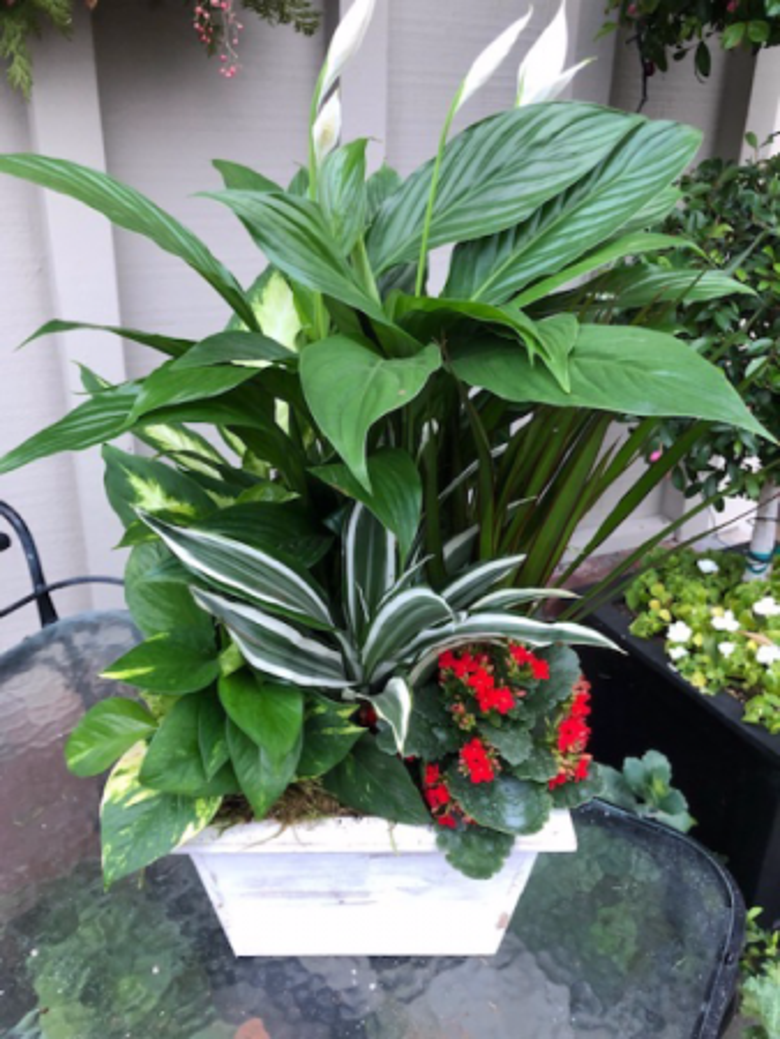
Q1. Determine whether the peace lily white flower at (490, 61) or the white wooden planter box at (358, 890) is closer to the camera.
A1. peace lily white flower

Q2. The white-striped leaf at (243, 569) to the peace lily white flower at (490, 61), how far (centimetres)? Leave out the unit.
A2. 36.1

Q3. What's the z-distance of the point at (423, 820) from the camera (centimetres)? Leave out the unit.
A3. 90.1

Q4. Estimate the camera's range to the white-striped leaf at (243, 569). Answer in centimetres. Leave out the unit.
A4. 86.6

